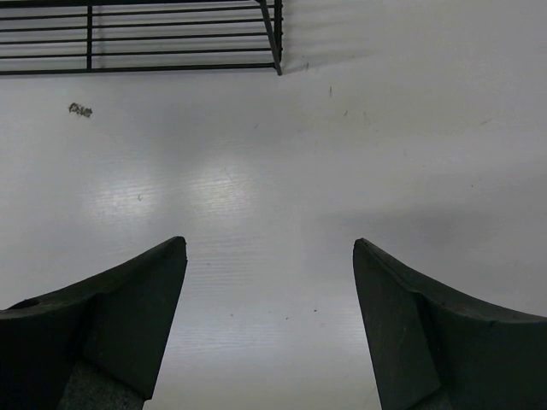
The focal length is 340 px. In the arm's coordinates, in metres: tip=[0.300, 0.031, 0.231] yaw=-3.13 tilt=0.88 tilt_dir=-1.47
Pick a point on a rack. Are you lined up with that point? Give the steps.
Rack: at (48, 36)
Going straight down, the gripper lands at: (297, 221)
Gap right in the image ≈ -0.287 m
Gap up in the image ≈ 0.210 m
Image right, in the arm's axes = (cos(yaw), sin(yaw)) = (cos(-3.13), sin(-3.13)) = (-1.000, -0.012)
Image up, in the arm's axes = (-sin(yaw), cos(yaw)) = (0.012, -1.000)
Move = gap right * image right + gap up * image up = -0.287 * (-1.000, -0.012) + 0.210 * (0.012, -1.000) = (0.290, -0.207) m
New position = tip + move = (0.300, 0.031) + (0.290, -0.207) = (0.590, -0.176) m
Distance to move = sqrt(0.290^2 + (-0.207)^2) = 0.356 m
Lined up (within 0.02 m)? 0.356 >= 0.02, so no
